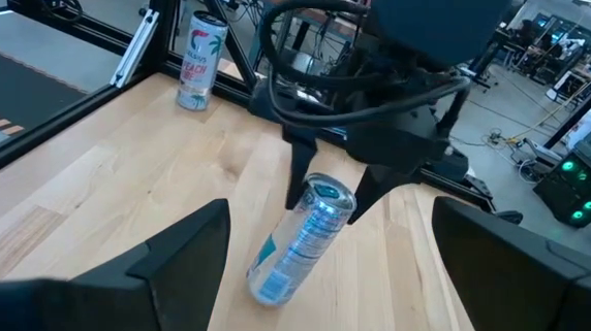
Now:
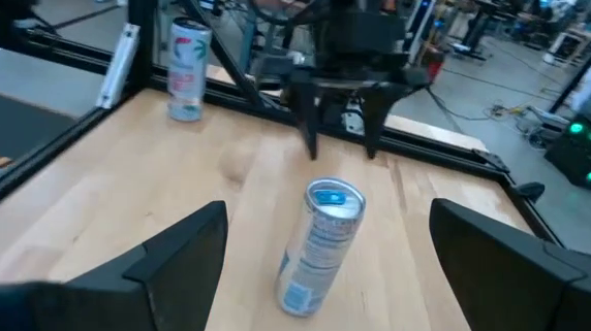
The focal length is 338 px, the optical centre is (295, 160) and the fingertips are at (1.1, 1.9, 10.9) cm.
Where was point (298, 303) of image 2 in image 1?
[274, 292]
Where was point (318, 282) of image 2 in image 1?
[301, 271]
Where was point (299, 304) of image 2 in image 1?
[275, 294]
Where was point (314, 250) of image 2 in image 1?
[306, 238]
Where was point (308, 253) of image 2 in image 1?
[300, 241]
